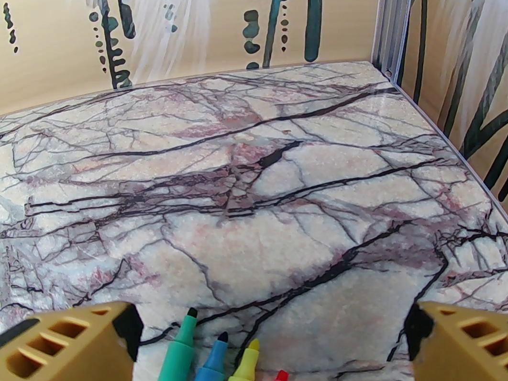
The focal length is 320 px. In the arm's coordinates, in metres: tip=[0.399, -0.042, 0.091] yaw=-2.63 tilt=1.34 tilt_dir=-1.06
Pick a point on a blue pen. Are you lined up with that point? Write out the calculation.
Blue pen: pixel (211, 374)
Spot straight below the gripper: (279, 357)
Gap right in the image ≈ -0.036 m
Gap up in the image ≈ -0.014 m
Image right, in the arm's axes = (cos(yaw), sin(yaw)) = (cos(-2.63), sin(-2.63)) = (-0.872, -0.490)
Image up, in the arm's axes = (-sin(yaw), cos(yaw)) = (0.490, -0.872)
Move = gap right × image right + gap up × image up = -0.036 × (-0.872, -0.490) + (-0.014) × (0.490, -0.872) = (0.025, 0.030) m
New position = tip + move = (0.399, -0.042) + (0.025, 0.030) = (0.424, -0.012) m
Length of the move = √(0.025² + 0.030²) = 0.039 m
Lined up (within 0.02 m)? 0.039 ≥ 0.02, so no
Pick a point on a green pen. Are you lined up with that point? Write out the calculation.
Green pen: pixel (179, 355)
Spot straight below the gripper: (279, 357)
Gap right in the image ≈ -0.055 m
Gap up in the image ≈ -0.006 m
Image right, in the arm's axes = (cos(yaw), sin(yaw)) = (cos(-2.63), sin(-2.63)) = (-0.872, -0.490)
Image up, in the arm's axes = (-sin(yaw), cos(yaw)) = (0.490, -0.872)
Move = gap right × image right + gap up × image up = -0.055 × (-0.872, -0.490) + (-0.006) × (0.490, -0.872) = (0.045, 0.032) m
New position = tip + move = (0.399, -0.042) + (0.045, 0.032) = (0.444, -0.010) m
Length of the move = √(0.045² + 0.032²) = 0.055 m
Lined up (within 0.02 m)? 0.055 ≥ 0.02, so no
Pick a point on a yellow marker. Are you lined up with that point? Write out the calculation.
Yellow marker: pixel (243, 375)
Spot straight below the gripper: (279, 357)
Gap right in the image ≈ -0.019 m
Gap up in the image ≈ -0.014 m
Image right, in the arm's axes = (cos(yaw), sin(yaw)) = (cos(-2.63), sin(-2.63)) = (-0.872, -0.490)
Image up, in the arm's axes = (-sin(yaw), cos(yaw)) = (0.490, -0.872)
Move = gap right × image right + gap up × image up = -0.019 × (-0.872, -0.490) + (-0.014) × (0.490, -0.872) = (0.010, 0.022) m
New position = tip + move = (0.399, -0.042) + (0.010, 0.022) = (0.409, -0.020) m
Length of the move = √(0.010² + 0.022²) = 0.024 m
Lined up (within 0.02 m)? 0.024 ≥ 0.02, so no
